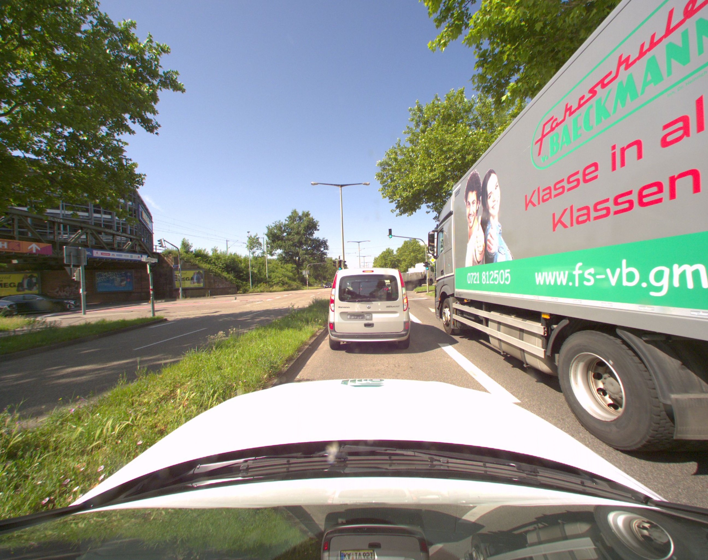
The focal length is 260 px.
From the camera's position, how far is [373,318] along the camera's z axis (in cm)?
542

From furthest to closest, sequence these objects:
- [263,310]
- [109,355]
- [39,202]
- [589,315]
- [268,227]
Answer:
[268,227]
[263,310]
[39,202]
[109,355]
[589,315]

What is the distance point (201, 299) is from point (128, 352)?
29225mm

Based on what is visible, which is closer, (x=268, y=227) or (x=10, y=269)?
(x=10, y=269)

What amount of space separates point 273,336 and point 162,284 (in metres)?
40.7

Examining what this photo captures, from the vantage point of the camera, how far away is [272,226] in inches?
2989

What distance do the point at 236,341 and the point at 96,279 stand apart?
42.1m

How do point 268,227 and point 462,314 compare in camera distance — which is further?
point 268,227

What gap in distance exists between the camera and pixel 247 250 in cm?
5583

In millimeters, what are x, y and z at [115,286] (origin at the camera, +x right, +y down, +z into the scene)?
(-31861, 1015, 34698)

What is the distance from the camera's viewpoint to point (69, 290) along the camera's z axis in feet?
107

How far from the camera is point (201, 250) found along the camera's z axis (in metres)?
43.9

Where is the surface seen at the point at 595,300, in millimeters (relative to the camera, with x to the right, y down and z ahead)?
(2176, 204, 2432)

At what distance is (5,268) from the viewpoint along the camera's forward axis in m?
30.1

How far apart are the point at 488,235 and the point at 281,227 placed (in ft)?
233

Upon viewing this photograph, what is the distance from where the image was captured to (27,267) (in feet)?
103

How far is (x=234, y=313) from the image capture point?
15583mm

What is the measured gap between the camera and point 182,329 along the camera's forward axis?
10271mm

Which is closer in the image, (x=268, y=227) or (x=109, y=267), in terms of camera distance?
(x=109, y=267)

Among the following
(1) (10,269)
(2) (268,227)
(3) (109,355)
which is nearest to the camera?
(3) (109,355)

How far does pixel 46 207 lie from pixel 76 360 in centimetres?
1013

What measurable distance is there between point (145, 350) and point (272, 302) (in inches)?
659

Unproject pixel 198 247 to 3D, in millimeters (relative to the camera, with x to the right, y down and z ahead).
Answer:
(-26415, -4971, 43631)
